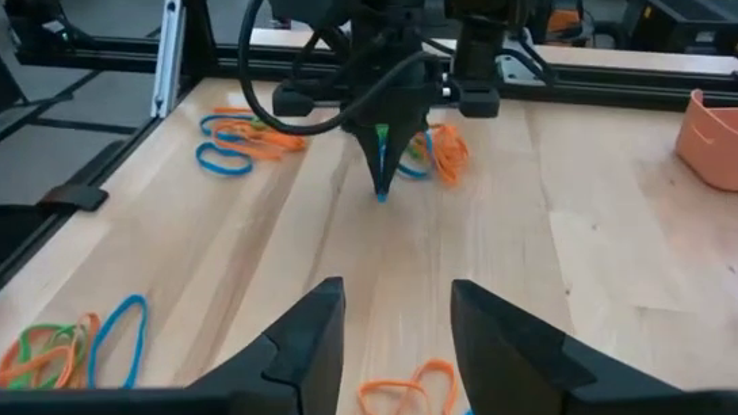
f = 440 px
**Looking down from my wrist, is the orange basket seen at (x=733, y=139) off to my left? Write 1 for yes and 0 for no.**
0

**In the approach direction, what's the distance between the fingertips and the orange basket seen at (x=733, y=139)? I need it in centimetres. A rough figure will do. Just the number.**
28

